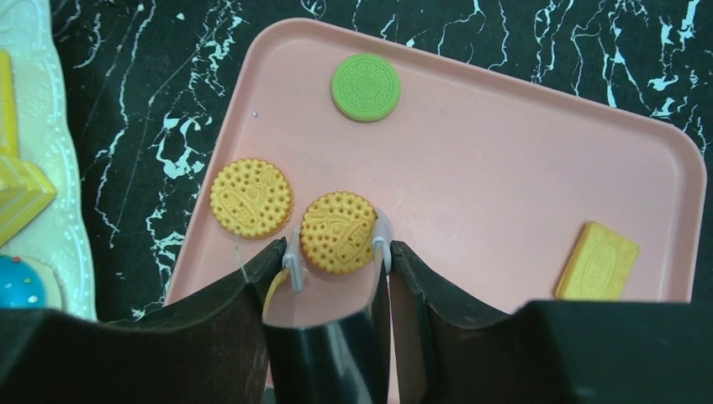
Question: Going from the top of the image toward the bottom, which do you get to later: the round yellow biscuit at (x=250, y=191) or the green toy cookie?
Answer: The round yellow biscuit.

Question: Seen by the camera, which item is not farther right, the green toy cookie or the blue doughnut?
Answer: The blue doughnut.

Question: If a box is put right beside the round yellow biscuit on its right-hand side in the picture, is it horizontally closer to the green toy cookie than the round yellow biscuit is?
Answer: Yes.

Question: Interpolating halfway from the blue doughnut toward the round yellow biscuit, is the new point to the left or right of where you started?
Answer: Right.

